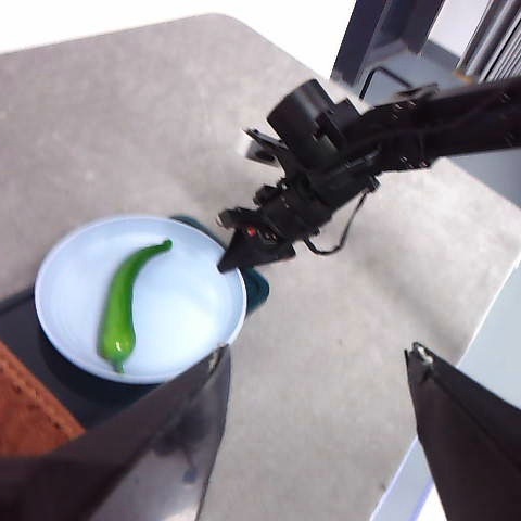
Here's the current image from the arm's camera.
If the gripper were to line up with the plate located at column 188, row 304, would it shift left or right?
left
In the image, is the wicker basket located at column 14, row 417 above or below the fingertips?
below
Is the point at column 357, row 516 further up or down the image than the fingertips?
down
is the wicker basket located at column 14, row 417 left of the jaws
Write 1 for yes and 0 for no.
1
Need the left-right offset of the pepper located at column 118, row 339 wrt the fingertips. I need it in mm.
left by 194 mm
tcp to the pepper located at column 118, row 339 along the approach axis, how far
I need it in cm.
30.4 cm
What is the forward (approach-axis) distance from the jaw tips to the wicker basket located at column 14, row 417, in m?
0.205 m
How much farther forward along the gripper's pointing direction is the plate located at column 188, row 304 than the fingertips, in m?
0.385 m
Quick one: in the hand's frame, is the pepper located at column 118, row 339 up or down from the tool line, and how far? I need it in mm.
down by 164 mm
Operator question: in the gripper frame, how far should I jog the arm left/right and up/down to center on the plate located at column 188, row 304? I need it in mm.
left by 148 mm and down by 167 mm
